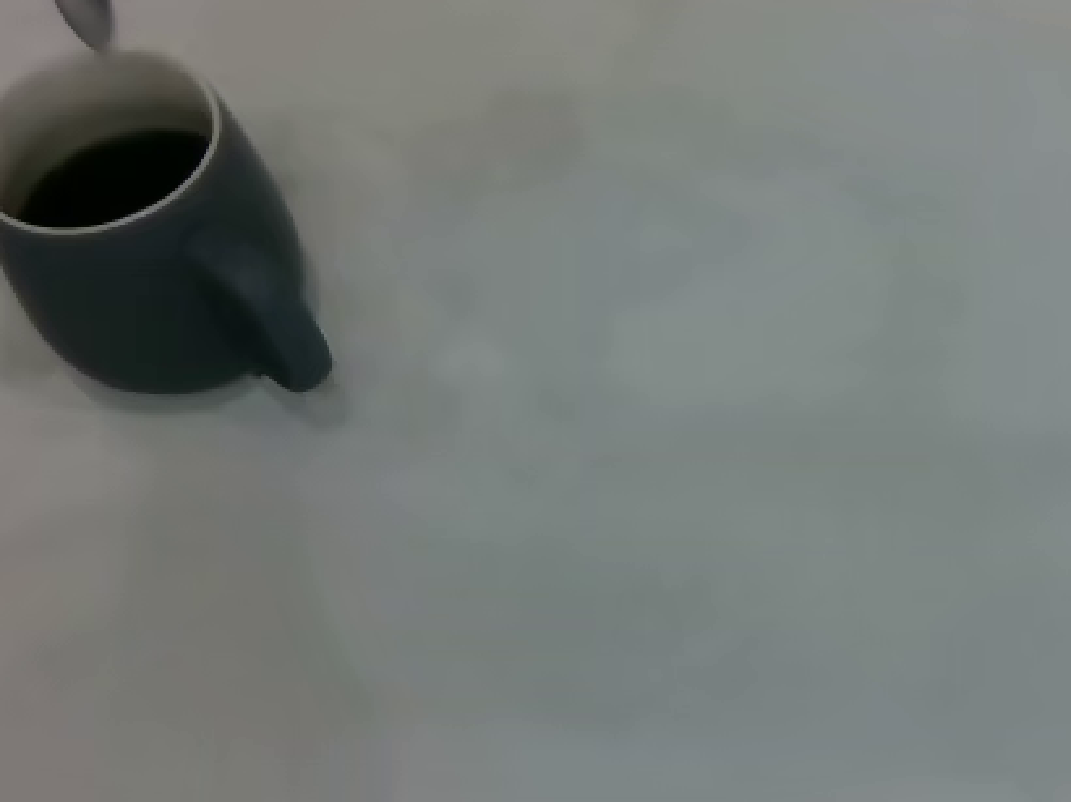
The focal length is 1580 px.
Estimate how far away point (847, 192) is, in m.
0.638
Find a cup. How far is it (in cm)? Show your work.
Position in the image: (124, 257)
Opposite edges: (59, 67), (217, 384)
Size in the image = sqrt((217 - 59)**2 + (384 - 67)**2) = 354 px
True size ~ 12.0 cm
Distance = focal length * true size / size in the image = 1580 * 12.0 / 354 = 53.6 cm
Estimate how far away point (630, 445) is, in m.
0.575
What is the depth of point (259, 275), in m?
0.542
